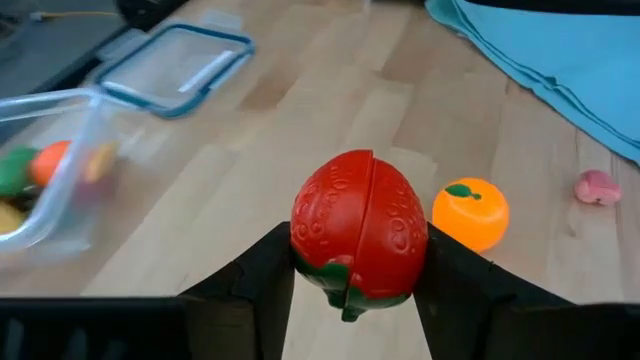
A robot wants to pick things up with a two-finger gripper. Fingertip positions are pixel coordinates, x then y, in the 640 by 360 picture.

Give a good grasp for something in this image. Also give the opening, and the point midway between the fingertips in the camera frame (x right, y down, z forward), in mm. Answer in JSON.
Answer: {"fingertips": [[561, 173], [628, 213]], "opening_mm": 53, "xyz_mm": [224, 7, 265]}

